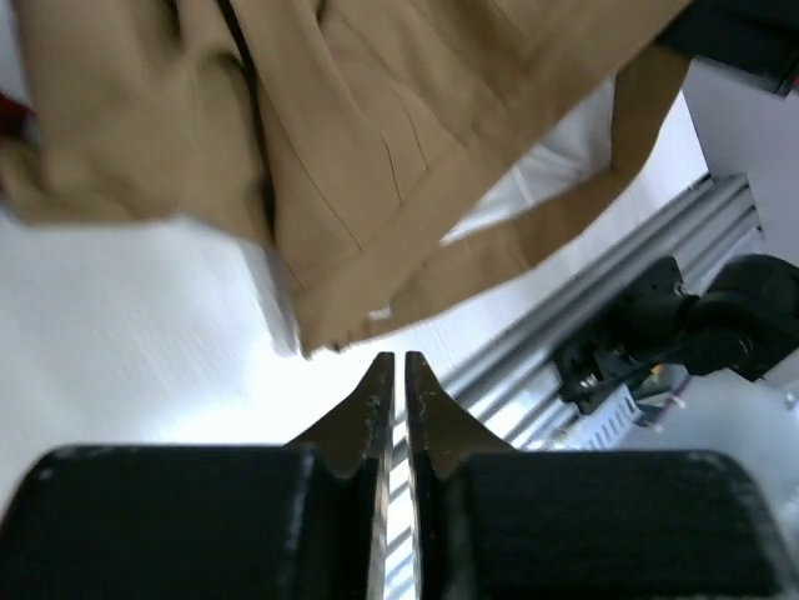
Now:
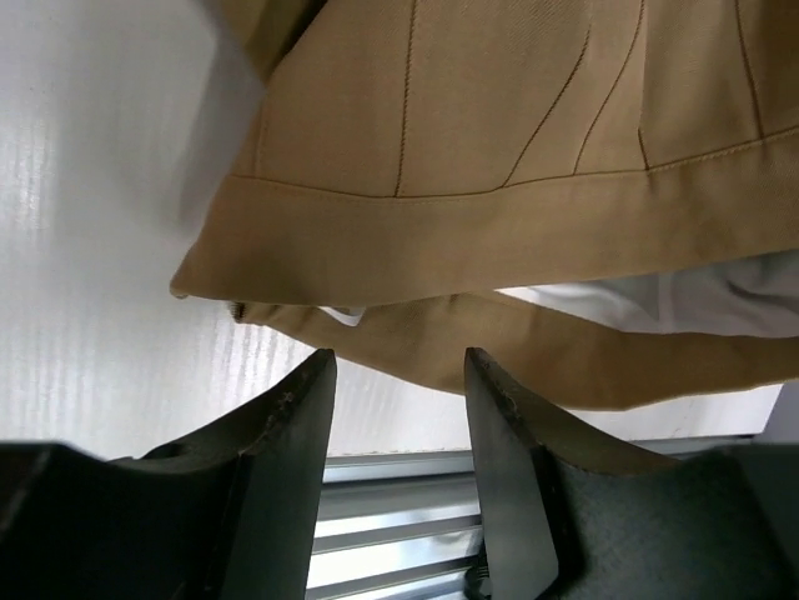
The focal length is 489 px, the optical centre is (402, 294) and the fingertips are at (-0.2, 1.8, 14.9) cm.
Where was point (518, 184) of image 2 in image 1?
[407, 196]
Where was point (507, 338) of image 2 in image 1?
[462, 262]
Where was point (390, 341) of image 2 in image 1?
[412, 307]
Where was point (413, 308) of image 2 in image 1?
[410, 281]
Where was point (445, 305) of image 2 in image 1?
[422, 269]
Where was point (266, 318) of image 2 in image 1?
[349, 339]
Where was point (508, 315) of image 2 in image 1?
[455, 250]
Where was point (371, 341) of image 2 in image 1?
[404, 313]
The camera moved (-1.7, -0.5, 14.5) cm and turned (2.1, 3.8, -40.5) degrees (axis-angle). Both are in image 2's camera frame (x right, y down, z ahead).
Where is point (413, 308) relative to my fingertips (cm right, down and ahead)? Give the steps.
Match in image 1: (410, 281)
Lens distortion: small, but there's too little parallax to triangulate reliably
Depth by eye ~ 20.3 cm
Right of the camera = (x - centre x) * depth / focal length = (413 - 402) * 20.3 / 489 = 0.5 cm
Down from the camera = (y - centre y) * depth / focal length = (308 - 294) * 20.3 / 489 = 0.6 cm
From the fingertips = (right, down, depth) - fingertips = (0.5, 0.6, 20.3) - (-0.2, 1.8, 14.9) = (0.7, -1.2, 5.4) cm
Is that point where the fingertips would close? no
